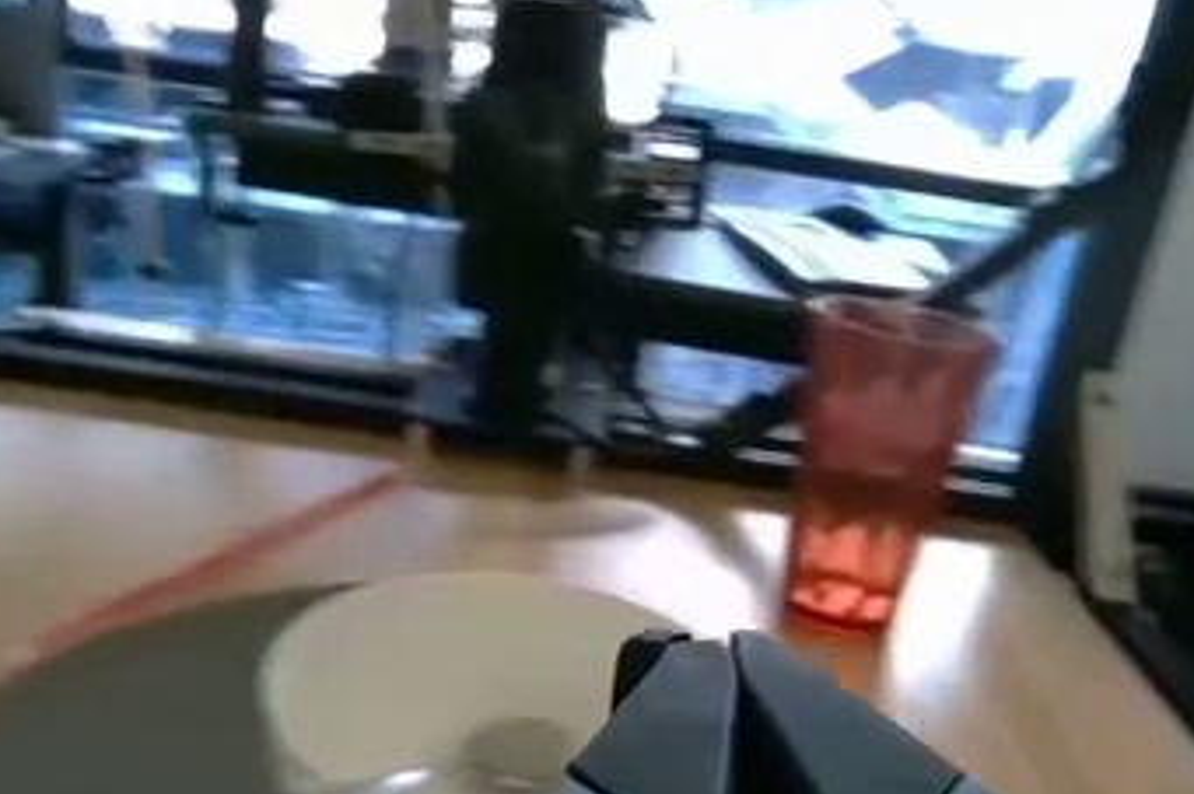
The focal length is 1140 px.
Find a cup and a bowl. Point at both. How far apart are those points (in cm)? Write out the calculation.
Cup: at (891, 498), depth ≈ 55.4 cm
Bowl: at (449, 767), depth ≈ 41.6 cm
Offset in the image plane ≈ 22.0 cm
Depth offset = 55.4 − 41.6 = 13.8 cm
Straight-line distance = √(offset in the image plane² + depth offset²) = √(22.0² + 13.8²) = 26.0 cm
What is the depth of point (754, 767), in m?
0.08
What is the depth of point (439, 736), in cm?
42.5
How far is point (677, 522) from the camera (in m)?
0.70
